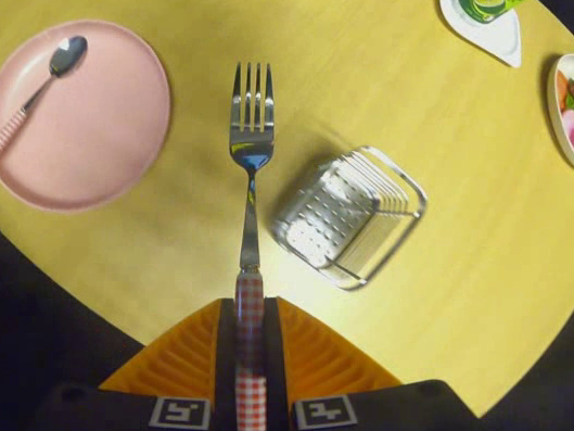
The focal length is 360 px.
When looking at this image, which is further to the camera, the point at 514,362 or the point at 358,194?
the point at 514,362

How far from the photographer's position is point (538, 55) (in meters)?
0.378

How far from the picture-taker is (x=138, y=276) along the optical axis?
31.6 cm

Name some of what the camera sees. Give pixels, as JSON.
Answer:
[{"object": "wire cutlery holder", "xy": [351, 216]}, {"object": "fork", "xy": [251, 135]}]

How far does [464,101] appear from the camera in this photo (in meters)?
0.356

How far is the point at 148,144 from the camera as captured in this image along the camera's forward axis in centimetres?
30.1

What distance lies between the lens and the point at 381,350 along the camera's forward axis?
0.348 m

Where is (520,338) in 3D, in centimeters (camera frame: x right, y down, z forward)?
(31.4, 20.3, 37.6)

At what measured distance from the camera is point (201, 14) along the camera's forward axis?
0.310 meters

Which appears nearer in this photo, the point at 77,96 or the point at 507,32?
the point at 77,96

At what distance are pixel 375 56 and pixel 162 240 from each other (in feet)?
1.014

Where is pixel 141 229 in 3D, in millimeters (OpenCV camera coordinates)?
(-135, 18, 314)

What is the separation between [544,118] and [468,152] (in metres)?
0.167

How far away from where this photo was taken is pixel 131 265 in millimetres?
315

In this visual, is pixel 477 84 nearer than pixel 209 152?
No

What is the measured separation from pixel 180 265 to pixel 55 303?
6.33 inches

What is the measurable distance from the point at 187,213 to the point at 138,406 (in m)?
0.264

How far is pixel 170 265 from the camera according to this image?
1.048ft
